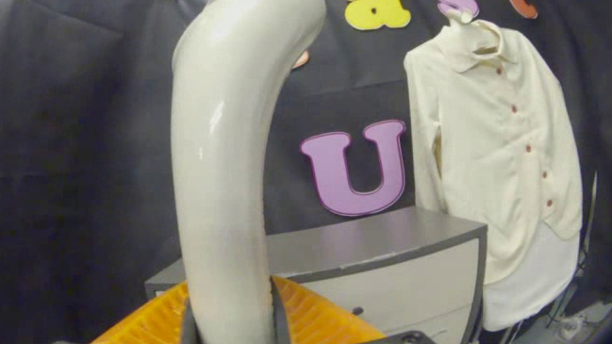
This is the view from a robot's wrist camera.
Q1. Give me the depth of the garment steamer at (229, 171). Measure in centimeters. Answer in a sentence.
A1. The distance from the camera to the garment steamer at (229, 171) is 9.6cm.

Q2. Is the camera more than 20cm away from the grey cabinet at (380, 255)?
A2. yes

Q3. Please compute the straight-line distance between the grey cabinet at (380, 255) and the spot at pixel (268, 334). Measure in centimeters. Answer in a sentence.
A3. The distance of the grey cabinet at (380, 255) from the spot at pixel (268, 334) is about 32.8cm.

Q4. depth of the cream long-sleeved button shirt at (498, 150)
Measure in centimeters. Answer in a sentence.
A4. The distance from the camera to the cream long-sleeved button shirt at (498, 150) is 54.8cm.

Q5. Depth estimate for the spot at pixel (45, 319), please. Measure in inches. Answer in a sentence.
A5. The distance from the camera to the spot at pixel (45, 319) is 12.6in.

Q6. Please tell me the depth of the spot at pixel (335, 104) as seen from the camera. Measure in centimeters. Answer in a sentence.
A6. In this image, the depth of the spot at pixel (335, 104) is roughly 89.6cm.

